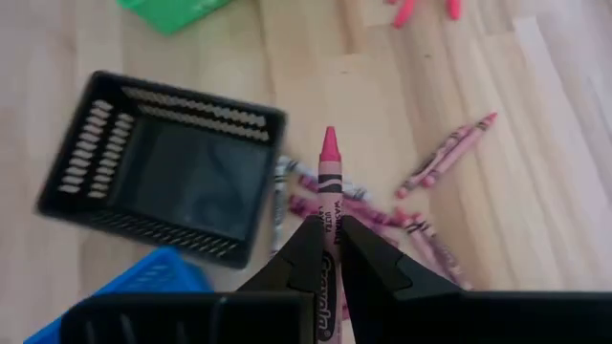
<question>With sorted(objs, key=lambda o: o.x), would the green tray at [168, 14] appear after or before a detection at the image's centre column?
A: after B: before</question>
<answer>B</answer>
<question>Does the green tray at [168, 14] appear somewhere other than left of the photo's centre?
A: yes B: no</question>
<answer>B</answer>
